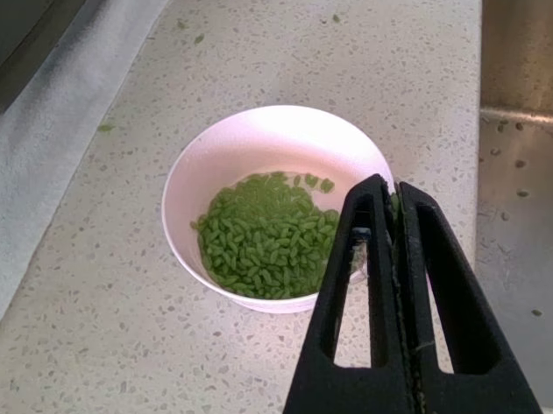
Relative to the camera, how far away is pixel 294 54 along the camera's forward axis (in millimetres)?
386

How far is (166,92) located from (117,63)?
0.04 meters

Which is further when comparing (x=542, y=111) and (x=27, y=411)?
(x=542, y=111)

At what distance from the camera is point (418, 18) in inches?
15.38

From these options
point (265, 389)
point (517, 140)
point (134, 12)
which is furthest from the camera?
point (517, 140)

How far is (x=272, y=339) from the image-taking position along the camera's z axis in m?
0.29

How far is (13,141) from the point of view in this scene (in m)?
0.36

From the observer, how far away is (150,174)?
1.147 ft

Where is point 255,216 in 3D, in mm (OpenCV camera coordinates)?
(-11, 6, 318)

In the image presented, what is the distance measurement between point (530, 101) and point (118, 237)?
44.5 cm

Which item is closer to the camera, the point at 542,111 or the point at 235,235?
the point at 235,235

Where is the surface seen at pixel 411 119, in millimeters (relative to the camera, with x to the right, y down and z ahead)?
(85, -55, 348)

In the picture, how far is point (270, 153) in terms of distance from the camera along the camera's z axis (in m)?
0.32

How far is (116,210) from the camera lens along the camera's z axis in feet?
1.11

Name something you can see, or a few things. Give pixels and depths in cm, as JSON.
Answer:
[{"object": "bowl", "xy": [265, 143], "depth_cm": 31.4}]

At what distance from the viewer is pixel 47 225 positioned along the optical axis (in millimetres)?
338

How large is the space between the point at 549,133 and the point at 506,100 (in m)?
0.06

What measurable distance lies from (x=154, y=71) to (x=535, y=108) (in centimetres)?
40.0
